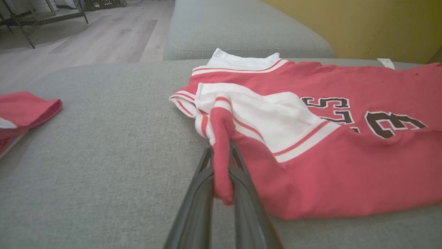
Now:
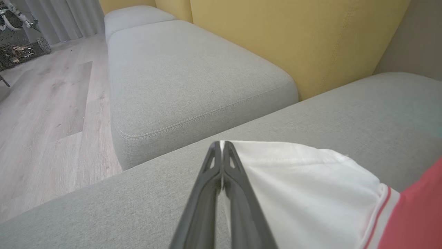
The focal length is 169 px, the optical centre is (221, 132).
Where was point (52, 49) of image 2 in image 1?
[128, 4]
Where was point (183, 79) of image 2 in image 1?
[232, 22]
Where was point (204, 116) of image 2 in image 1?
[241, 50]
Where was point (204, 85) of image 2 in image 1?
[248, 30]
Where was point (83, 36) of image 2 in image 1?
[155, 0]
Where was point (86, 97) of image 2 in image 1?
[145, 44]
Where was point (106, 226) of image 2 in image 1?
[150, 68]
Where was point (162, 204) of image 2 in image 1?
[191, 67]
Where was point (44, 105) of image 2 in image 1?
[111, 42]
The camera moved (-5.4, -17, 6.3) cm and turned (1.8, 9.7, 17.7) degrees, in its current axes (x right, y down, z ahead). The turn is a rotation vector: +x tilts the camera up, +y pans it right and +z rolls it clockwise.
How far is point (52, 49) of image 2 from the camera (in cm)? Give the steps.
In image 1: (128, 4)
Lens distortion: too large to triangulate
Depth ≈ 217.7 cm
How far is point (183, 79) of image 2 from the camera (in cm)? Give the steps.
In image 1: (232, 22)
Lens distortion: small
Without the rotation = (232, 22) rotated by (-1.8, -9.7, -17.7) degrees = (171, 33)
Parallax in y = 33 - 79 = -46 px
Pixels from centre = 33 - 132 = -99 px
Depth = (focal length · move down - pixels from centre · move ahead) / parallax = (169 · (-17) - (-99) · 6.3) / (-46) = (-2873 - (-623.7)) / (-46) = -2249.3 / (-46) = 48.9 cm
